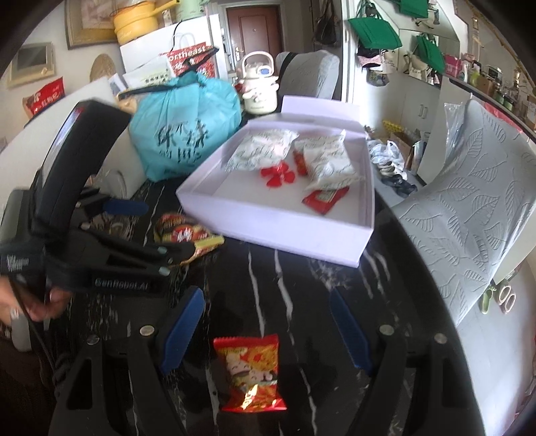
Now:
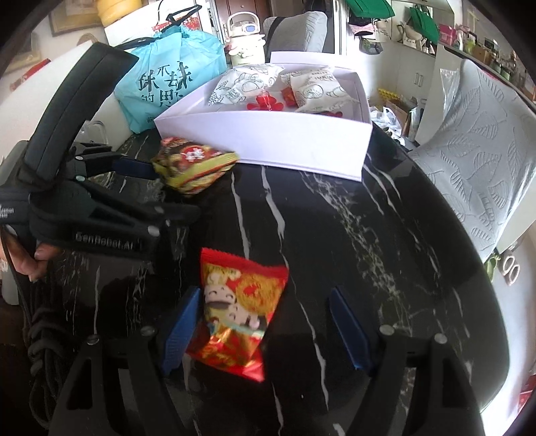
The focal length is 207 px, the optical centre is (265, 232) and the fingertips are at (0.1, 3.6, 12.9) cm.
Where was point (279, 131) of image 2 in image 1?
[292, 228]
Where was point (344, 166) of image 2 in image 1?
[345, 256]
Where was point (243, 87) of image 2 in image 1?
[259, 160]
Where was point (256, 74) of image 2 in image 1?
[272, 145]
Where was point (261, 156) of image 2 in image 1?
[273, 241]
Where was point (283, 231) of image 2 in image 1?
[291, 314]
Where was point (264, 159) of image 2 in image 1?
[276, 244]
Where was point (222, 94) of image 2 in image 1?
[239, 163]
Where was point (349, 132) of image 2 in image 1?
[351, 235]
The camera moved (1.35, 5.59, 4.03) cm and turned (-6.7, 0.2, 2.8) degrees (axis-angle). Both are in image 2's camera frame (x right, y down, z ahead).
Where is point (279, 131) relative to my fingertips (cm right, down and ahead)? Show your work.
In image 1: (292, 228)
Lens distortion: too large to triangulate
Depth by eye ≈ 16.0 cm
Right of the camera ≈ 1.2 cm
Down from the camera ≈ -8.5 cm
From the fingertips = (right, down, depth) - fingertips = (1.2, -8.5, 16.0) - (0.1, 3.6, 12.9) = (1.1, -12.1, 3.1) cm
Is that point where the fingertips would close? no
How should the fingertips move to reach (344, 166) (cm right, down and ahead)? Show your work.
In image 1: (345, 256)
Lens distortion: too large to triangulate
Depth by eye ≈ 16.8 cm
Right of the camera ≈ 7.1 cm
Down from the camera ≈ -5.9 cm
From the fingertips = (right, down, depth) - fingertips = (7.1, -5.9, 16.8) - (0.1, 3.6, 12.9) = (7.0, -9.5, 3.9) cm
Is that point where the fingertips would close? no
